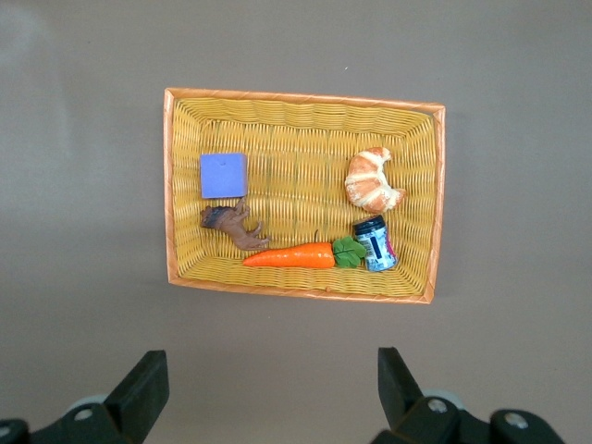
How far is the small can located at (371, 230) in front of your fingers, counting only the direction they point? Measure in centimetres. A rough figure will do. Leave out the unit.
36

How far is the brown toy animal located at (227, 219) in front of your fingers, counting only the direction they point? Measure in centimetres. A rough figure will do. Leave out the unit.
39

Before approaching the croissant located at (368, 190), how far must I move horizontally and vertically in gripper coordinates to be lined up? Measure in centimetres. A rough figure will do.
right: 12, up: 7

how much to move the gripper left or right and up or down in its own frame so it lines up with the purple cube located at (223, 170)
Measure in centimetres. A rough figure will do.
left: 9, up: 9

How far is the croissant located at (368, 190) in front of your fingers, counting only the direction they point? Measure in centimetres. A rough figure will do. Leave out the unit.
36

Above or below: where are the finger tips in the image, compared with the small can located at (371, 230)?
below

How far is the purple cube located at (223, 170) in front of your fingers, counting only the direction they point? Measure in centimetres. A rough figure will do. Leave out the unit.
36

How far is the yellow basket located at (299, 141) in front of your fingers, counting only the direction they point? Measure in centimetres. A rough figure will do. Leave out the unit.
41

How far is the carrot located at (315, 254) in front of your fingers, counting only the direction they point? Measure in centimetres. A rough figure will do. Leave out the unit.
38

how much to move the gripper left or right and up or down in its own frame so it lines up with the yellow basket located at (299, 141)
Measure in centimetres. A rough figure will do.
right: 2, up: 14

